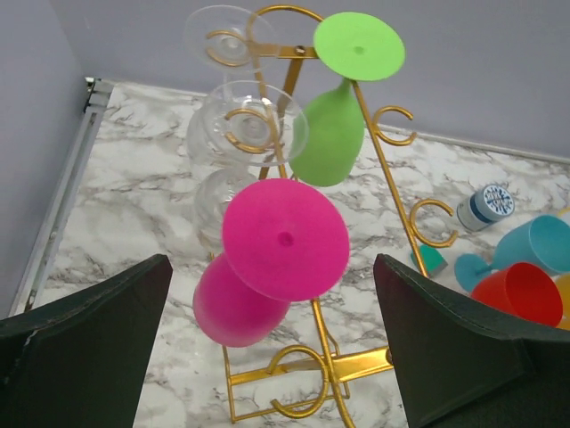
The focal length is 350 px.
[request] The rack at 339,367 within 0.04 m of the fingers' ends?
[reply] no
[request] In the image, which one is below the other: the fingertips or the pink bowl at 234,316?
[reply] the pink bowl at 234,316
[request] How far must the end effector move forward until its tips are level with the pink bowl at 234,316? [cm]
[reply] 3.1
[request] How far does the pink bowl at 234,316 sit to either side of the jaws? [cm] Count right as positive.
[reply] -3.3
